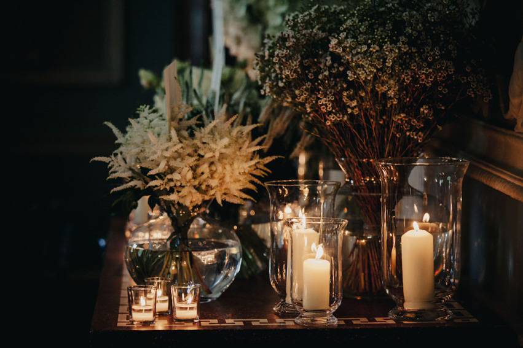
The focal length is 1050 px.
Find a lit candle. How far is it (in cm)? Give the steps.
Position in the image: (418, 269)
Endpoints: (415, 222), (418, 309)
Size in the image = sqrt((418 - 415)^2 + (309 - 222)^2) = 87 px
True size ≈ 15.1 cm
Depth = focal length * true size / size in the image = 1050 * 15.1 / 87 = 182.2 cm
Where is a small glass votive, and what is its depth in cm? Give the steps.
Position in the image: (316, 269)
Endpoints: (314, 217), (317, 325)
Size in the image = sqrt((317 - 314)^2 + (325 - 217)^2) = 108 px
True size ≈ 18.9 cm
Depth = focal length * true size / size in the image = 1050 * 18.9 / 108 = 183.8 cm
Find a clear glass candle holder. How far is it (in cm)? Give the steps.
Position in the image: (421, 234)
Endpoints: (420, 320), (422, 158)
Size in the image = sqrt((422 - 420)^2 + (320 - 158)^2) = 162 px
True size ≈ 28.7 cm
Depth = focal length * true size / size in the image = 1050 * 28.7 / 162 = 186.0 cm
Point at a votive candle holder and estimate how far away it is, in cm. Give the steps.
Position in the image: (161, 294)
Endpoints: (157, 277), (166, 315)
Size in the image = sqrt((166 - 157)^2 + (315 - 277)^2) = 39 px
True size ≈ 7.2 cm
Depth = focal length * true size / size in the image = 1050 * 7.2 / 39 = 193.8 cm
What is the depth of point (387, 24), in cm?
187.9
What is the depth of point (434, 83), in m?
1.925
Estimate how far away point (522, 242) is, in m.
1.880
